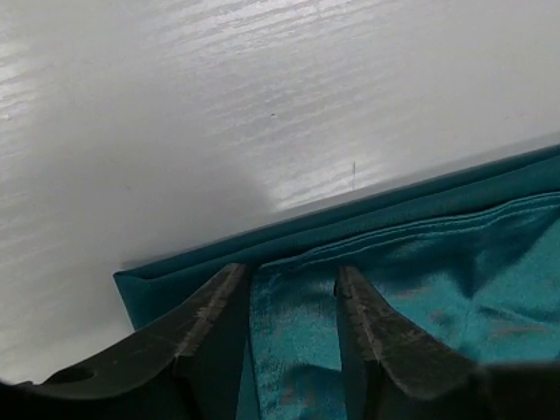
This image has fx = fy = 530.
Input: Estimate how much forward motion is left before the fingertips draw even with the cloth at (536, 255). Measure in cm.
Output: Estimated 4.2cm.
